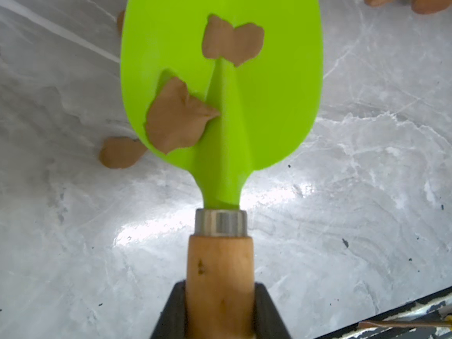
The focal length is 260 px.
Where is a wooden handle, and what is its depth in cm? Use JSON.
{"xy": [220, 283], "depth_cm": 7.6}
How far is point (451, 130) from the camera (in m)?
0.219
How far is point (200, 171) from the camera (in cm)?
9.4
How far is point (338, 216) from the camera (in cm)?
20.9
